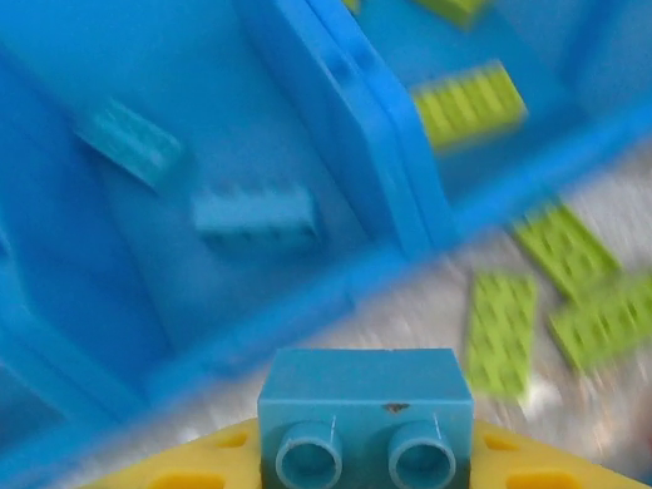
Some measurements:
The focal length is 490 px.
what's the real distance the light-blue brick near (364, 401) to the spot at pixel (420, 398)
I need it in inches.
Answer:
approximately 0.3 inches
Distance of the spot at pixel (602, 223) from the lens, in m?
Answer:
approximately 0.267 metres
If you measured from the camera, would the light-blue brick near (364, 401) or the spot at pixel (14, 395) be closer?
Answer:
the light-blue brick near (364, 401)
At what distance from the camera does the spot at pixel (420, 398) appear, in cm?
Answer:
approximately 6.9 centimetres
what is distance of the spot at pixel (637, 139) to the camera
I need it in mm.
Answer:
approximately 231 millimetres
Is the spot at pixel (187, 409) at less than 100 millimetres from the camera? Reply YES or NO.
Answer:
NO
